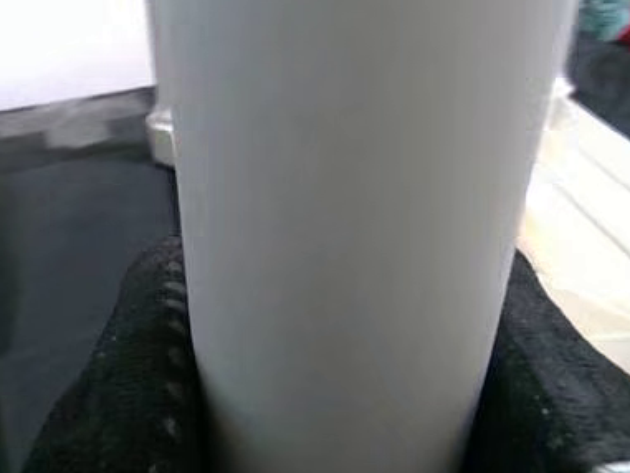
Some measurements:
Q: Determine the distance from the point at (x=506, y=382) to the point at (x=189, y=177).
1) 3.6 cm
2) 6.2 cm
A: 1)
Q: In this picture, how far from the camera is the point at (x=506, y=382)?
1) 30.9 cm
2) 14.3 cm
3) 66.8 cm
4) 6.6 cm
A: 4)
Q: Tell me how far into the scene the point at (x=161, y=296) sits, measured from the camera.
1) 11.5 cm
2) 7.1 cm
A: 2)
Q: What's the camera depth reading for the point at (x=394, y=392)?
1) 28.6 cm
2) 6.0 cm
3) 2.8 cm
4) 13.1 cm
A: 2)
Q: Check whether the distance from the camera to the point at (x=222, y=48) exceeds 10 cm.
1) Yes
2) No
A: 2)
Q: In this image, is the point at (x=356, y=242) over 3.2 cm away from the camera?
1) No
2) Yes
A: 2)
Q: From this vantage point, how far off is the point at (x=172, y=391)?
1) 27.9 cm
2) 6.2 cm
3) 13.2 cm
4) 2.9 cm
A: 2)
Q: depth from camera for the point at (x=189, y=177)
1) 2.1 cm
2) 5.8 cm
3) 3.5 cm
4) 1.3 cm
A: 2)
